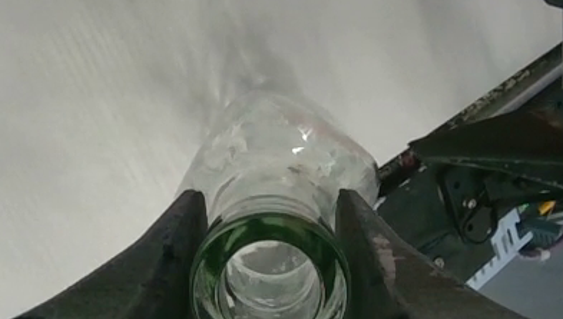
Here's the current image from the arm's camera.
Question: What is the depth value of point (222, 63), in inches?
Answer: 15 inches

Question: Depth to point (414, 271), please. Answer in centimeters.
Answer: 10 centimeters

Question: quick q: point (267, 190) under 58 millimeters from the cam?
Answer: No

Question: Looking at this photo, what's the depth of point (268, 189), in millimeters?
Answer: 132 millimeters

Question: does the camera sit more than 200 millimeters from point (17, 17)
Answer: Yes

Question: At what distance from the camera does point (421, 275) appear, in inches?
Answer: 4 inches

